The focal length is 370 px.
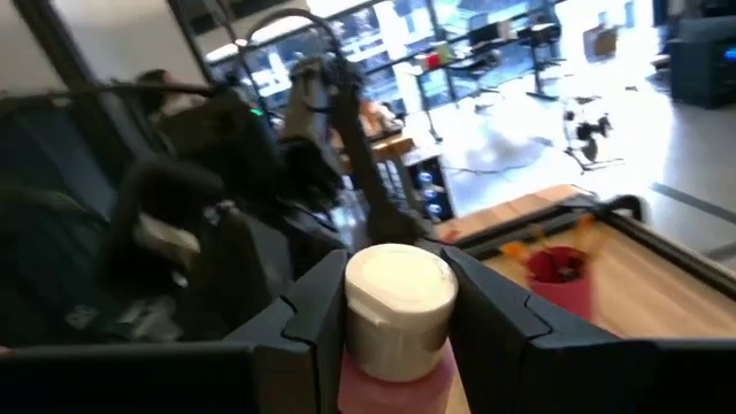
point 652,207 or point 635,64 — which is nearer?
point 652,207

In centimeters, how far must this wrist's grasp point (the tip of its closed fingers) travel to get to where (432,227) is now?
67.3

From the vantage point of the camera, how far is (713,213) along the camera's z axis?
5.989ft

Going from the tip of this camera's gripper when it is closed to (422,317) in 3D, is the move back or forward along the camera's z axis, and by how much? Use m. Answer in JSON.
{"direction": "back", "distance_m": 0.029}

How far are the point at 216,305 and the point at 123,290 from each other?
4.5cm

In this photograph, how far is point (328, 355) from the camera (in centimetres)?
7.2

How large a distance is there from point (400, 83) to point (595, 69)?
232.3 cm

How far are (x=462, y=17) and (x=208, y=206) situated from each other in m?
4.83

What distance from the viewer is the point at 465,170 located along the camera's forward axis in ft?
10.89

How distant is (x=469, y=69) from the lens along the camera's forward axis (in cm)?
450.1

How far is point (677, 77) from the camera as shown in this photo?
301.6 cm

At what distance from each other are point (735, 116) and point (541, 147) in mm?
1240

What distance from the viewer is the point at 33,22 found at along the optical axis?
49.5 centimetres

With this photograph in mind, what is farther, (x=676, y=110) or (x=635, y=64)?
(x=635, y=64)

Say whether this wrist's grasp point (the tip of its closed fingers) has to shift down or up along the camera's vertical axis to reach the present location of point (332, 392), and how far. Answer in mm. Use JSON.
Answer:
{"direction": "down", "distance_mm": 22}

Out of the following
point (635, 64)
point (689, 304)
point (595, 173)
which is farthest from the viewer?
point (635, 64)

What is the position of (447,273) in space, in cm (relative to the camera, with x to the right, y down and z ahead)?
(2.0, 1.7, 9.2)

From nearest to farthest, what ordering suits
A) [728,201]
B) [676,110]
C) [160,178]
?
1. [160,178]
2. [728,201]
3. [676,110]

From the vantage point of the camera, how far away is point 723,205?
72.82 inches

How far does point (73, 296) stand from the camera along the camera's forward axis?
0.67 meters

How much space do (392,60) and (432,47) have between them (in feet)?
1.63

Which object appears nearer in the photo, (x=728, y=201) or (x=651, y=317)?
(x=651, y=317)

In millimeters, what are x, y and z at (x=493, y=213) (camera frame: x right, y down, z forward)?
(284, 21, 828)

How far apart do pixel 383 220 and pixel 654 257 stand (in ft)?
1.38

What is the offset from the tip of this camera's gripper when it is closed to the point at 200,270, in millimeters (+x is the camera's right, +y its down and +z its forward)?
(-80, 10, 48)

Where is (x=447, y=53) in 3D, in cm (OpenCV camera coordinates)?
(97.5, -177.9, 442.4)

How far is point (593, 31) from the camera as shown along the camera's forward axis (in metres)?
4.33
